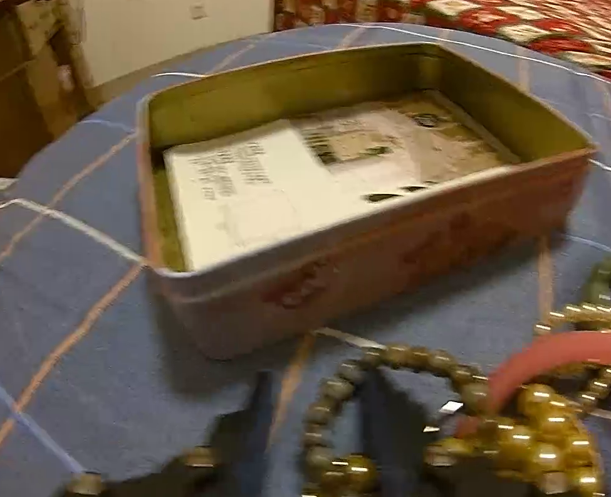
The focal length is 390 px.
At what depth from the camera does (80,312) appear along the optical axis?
14.7cm

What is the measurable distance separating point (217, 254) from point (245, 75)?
11.6 centimetres

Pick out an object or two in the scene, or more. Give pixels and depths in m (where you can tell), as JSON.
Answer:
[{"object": "grey-gold bead necklace", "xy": [348, 478]}, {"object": "open tin box", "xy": [374, 252], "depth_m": 0.124}]

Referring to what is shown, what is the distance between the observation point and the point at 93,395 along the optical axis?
0.392 ft

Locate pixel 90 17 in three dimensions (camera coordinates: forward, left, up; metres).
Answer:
(1.556, 1.144, 1.260)

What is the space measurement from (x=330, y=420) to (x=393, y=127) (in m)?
0.186

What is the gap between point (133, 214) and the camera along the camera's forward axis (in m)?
0.192

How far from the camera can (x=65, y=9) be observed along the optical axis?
1.303 meters

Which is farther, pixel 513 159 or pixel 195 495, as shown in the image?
pixel 513 159

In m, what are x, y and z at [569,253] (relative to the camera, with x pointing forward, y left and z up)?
(0.157, -0.129, 0.000)

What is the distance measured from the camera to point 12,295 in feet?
0.497

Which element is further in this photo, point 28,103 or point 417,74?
point 28,103

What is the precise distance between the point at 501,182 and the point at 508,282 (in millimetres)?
48

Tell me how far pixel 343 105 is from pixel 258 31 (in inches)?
86.91

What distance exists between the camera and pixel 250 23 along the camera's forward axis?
2.013m

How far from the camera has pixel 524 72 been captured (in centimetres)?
30.8

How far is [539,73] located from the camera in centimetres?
30.8

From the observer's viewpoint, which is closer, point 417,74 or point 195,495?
point 195,495
